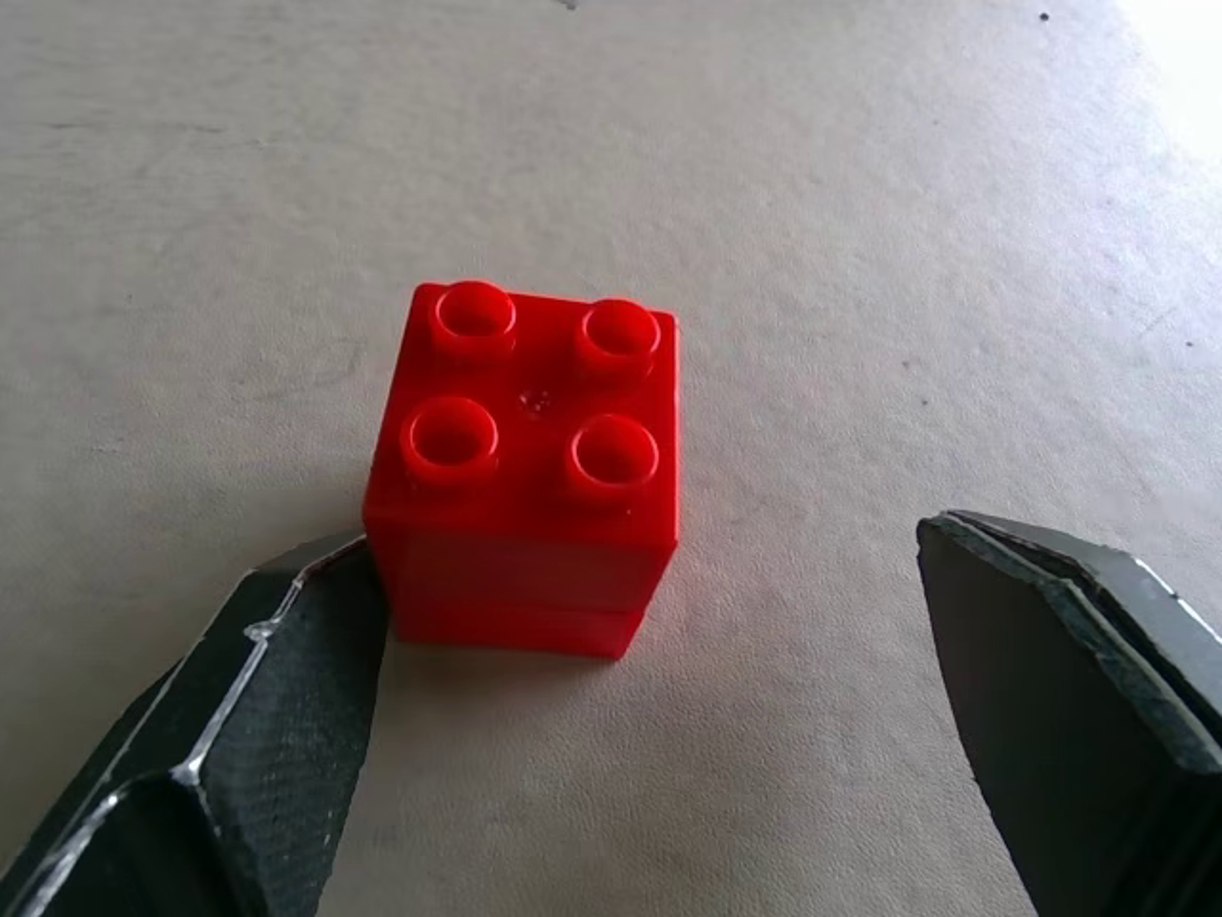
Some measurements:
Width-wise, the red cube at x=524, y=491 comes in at 0.031 metres.
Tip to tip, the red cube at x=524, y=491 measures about 0.045 metres.
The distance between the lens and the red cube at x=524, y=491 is 0.078 metres.
